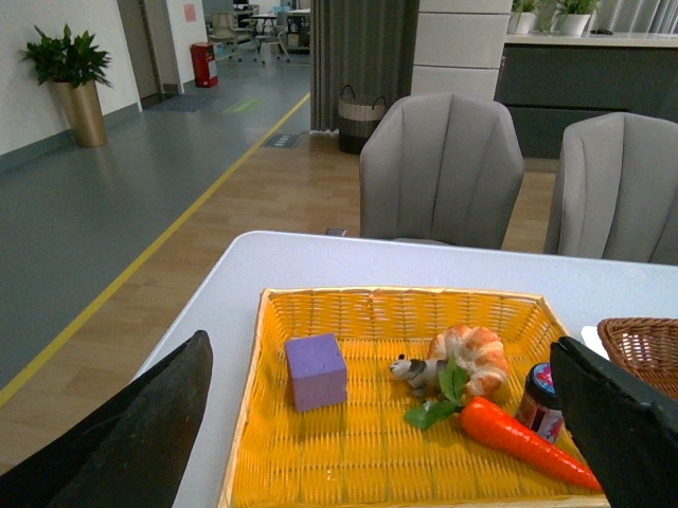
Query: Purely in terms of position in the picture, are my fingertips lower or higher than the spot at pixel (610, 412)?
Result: higher
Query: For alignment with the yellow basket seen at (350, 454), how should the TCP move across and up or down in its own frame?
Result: right 3 mm, down 320 mm
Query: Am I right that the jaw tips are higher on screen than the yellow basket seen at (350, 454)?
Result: yes
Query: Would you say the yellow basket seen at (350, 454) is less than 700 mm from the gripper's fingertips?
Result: yes
